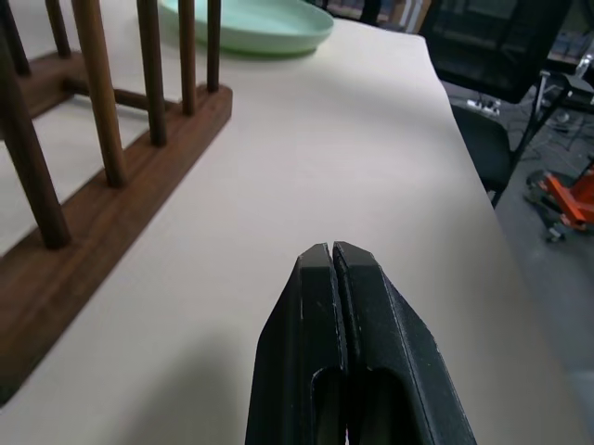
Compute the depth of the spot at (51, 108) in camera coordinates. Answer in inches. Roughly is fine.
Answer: I'd say 9 inches.
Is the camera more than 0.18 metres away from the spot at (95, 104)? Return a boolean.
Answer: false
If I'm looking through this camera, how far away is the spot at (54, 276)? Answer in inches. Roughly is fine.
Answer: Maybe 5 inches.
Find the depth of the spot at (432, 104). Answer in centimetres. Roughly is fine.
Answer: About 36 centimetres from the camera.
